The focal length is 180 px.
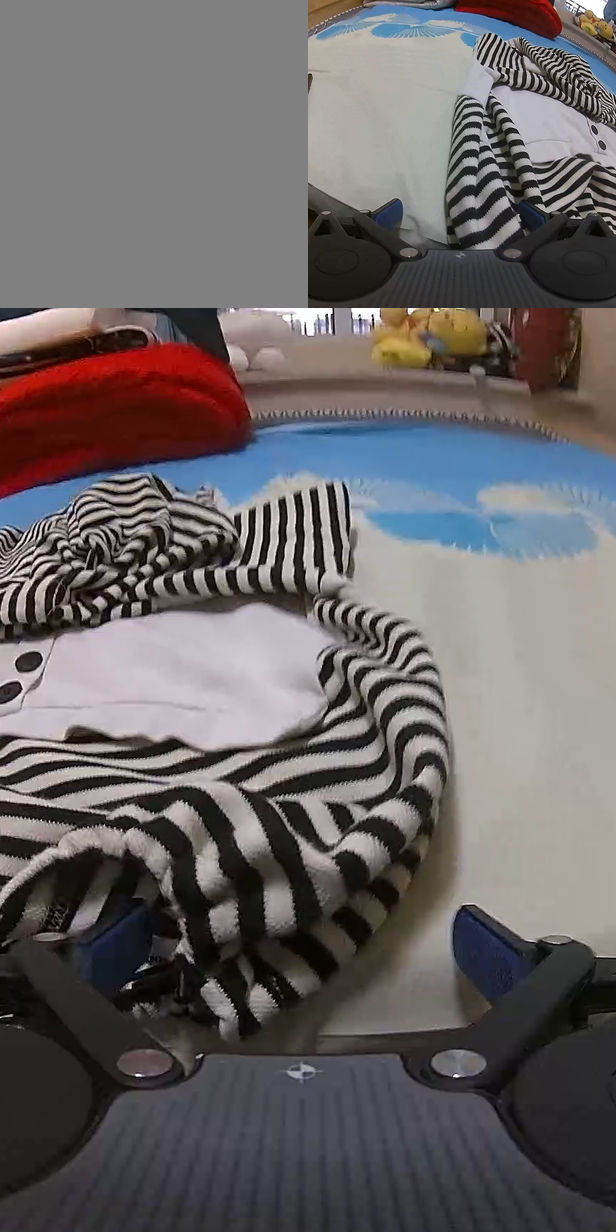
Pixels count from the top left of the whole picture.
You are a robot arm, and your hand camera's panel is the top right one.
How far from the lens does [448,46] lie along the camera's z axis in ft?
1.22

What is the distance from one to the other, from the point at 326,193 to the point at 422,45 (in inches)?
14.84

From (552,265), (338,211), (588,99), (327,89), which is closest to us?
(552,265)

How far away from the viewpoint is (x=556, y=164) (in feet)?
0.65

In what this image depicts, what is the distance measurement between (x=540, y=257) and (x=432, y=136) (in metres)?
0.18

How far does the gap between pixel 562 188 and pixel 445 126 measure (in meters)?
0.16

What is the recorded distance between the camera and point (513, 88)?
0.932 ft

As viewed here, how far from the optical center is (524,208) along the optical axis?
130mm

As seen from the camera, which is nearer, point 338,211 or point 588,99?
point 338,211

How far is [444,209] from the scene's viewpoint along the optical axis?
16.3 centimetres

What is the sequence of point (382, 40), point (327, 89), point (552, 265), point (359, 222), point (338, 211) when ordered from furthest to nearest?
point (382, 40) > point (327, 89) > point (338, 211) > point (359, 222) > point (552, 265)

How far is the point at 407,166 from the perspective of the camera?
181mm

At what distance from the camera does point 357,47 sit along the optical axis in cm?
32.8

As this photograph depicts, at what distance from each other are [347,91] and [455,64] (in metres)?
0.21

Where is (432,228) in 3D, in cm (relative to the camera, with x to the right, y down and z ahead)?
(-2.8, 6.9, 15.1)

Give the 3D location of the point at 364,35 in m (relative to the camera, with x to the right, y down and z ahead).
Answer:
(-0.294, -0.362, 0.381)

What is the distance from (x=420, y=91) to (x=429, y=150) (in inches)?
4.39

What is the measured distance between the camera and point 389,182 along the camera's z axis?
166 mm

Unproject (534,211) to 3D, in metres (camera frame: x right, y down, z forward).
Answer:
(0.051, 0.040, 0.112)

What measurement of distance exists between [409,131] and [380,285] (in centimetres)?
18.6

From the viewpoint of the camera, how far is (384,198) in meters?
0.16

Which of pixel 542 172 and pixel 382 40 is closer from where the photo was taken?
pixel 542 172

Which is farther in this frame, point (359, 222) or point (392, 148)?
point (392, 148)
